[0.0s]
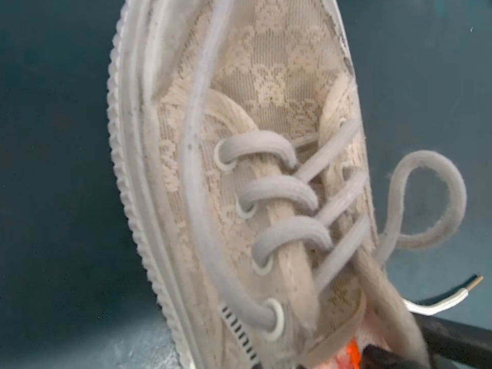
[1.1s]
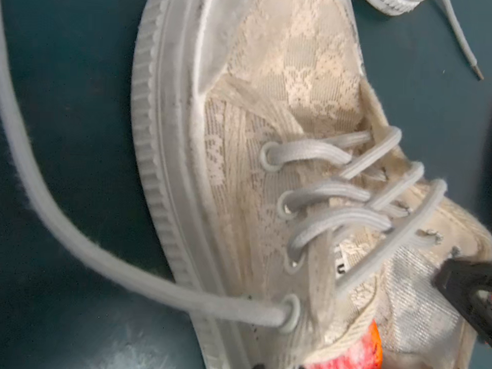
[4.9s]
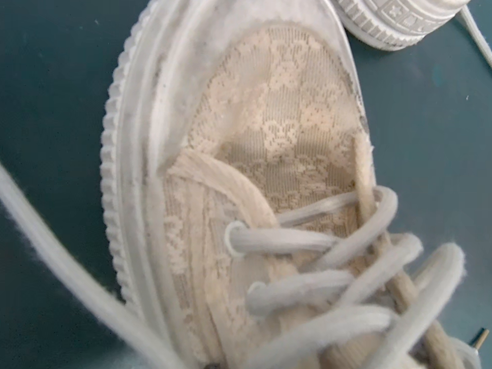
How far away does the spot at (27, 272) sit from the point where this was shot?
0.118m.

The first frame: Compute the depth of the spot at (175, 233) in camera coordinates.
0.108m.

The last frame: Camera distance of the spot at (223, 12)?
0.114m.

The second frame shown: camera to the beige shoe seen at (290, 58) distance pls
0.133m.

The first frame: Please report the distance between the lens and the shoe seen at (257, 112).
0.114m.

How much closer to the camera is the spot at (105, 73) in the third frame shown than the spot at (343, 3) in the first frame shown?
0.053m.

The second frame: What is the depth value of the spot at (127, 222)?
0.136m.

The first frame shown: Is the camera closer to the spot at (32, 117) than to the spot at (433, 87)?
Yes.

